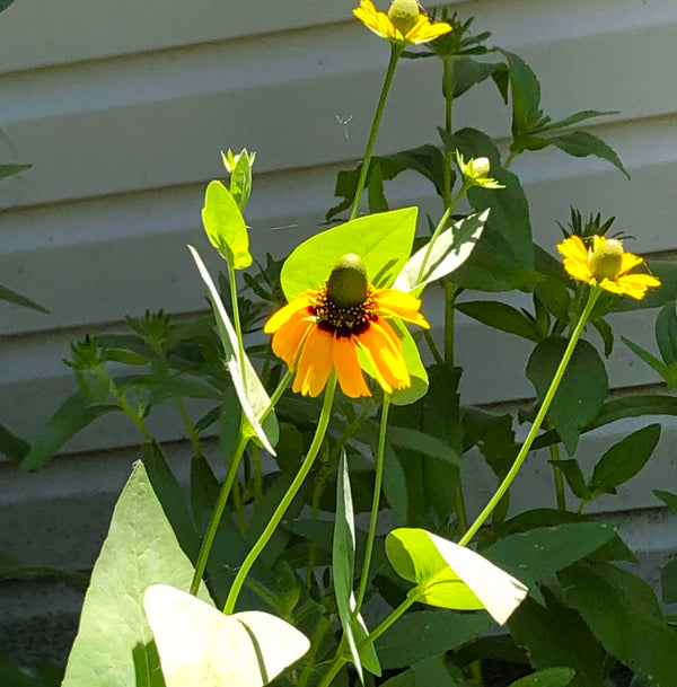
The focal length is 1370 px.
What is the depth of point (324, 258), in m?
0.410
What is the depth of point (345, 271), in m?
0.380
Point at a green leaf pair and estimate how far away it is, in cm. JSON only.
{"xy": [453, 574], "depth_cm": 41.7}
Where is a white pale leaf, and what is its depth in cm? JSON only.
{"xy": [231, 361], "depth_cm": 39.8}
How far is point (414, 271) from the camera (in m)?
0.432
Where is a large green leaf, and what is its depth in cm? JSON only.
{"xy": [348, 573], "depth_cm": 41.7}
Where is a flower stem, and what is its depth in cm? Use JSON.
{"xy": [538, 417], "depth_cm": 39.5}
